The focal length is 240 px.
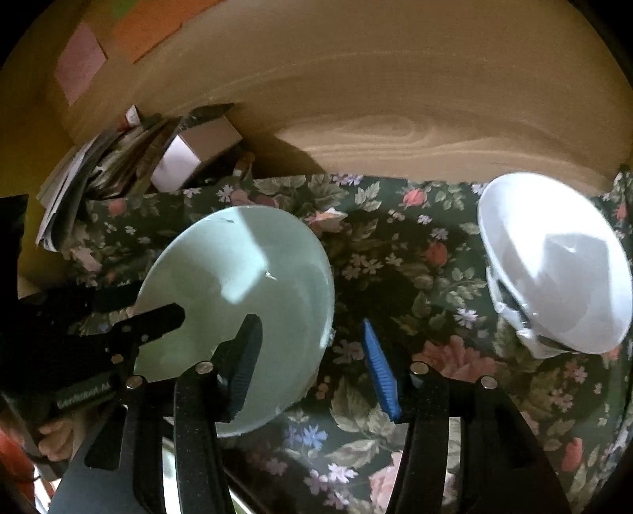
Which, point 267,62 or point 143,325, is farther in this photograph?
point 267,62

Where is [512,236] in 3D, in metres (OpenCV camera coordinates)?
(0.149, -0.019, 0.134)

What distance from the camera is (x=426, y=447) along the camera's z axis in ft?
0.136

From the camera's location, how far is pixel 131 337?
10.9 centimetres

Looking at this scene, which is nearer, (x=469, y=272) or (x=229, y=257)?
(x=469, y=272)

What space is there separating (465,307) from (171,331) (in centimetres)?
20.7

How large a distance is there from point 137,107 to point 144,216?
0.533 ft

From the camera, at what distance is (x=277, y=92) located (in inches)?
6.88

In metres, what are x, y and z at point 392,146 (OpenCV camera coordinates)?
(0.074, -0.104, 0.193)

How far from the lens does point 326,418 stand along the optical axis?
12.3 centimetres

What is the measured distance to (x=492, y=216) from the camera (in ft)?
0.409

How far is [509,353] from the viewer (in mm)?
106

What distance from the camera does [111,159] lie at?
163mm

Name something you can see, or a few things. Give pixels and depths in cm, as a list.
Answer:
- pale green bowl (237, 269): 18.4 cm

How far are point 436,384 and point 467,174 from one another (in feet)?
0.659

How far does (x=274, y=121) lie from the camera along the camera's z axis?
0.665 ft

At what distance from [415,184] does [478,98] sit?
0.104 m

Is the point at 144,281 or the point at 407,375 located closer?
the point at 407,375
